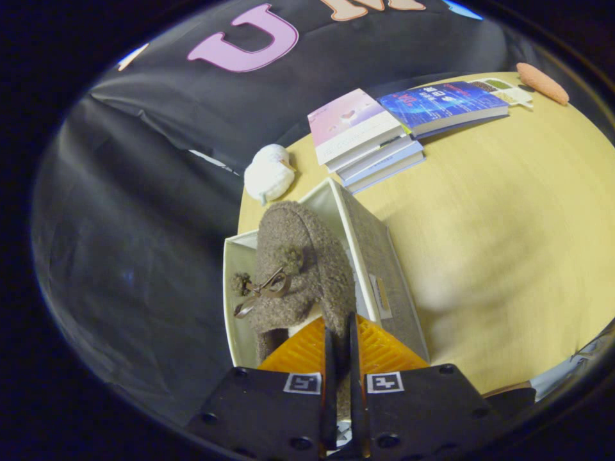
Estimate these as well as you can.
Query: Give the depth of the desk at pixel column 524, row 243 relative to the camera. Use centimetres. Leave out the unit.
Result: 16.9
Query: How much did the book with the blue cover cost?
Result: I can't tell what it cost from the photo.
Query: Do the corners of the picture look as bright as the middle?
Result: No, the corners fade to black around a rounded, fisheye-like view.
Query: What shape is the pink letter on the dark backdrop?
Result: It is shaped like a U, with a rounded curve joining two arms.
